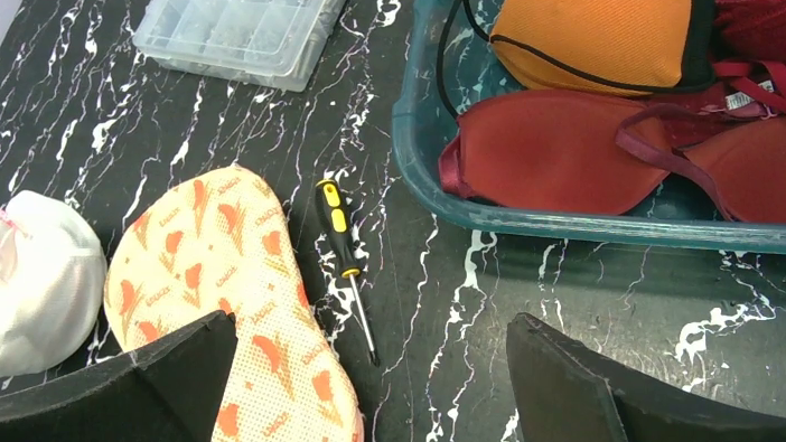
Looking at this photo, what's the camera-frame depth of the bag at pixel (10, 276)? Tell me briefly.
Depth: 15.7 inches.
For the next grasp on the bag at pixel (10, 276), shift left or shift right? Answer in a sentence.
That's left.
